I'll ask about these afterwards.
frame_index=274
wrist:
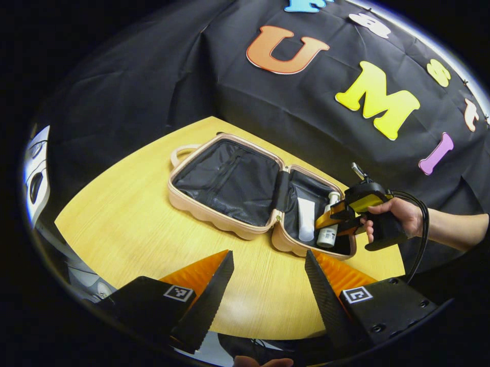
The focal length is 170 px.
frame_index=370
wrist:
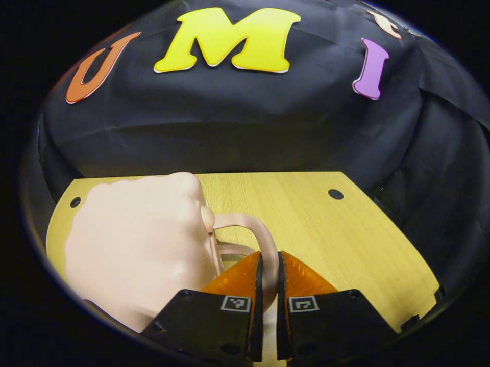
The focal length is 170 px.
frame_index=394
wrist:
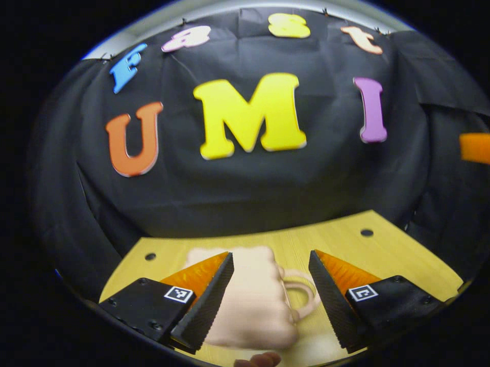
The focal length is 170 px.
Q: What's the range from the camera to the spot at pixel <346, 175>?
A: About 50.8 cm
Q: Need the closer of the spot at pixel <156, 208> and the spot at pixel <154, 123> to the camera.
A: The spot at pixel <154, 123>
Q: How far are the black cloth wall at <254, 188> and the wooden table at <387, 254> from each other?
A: About 52.2 cm
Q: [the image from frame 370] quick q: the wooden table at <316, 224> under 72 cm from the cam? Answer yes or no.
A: Yes
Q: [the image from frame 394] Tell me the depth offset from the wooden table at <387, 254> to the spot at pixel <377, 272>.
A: About -4.3 cm
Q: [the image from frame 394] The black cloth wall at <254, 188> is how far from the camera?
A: About 53.3 cm
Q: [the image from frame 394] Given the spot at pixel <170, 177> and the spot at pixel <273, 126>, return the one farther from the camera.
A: The spot at pixel <170, 177>
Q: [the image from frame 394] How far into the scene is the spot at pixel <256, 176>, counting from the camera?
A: About 51.9 cm
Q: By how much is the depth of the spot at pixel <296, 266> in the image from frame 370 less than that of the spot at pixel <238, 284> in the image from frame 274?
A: 12.9 cm
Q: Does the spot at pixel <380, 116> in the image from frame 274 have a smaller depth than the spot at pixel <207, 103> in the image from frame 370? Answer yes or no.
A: No
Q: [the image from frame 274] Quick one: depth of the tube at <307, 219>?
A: About 39.8 cm
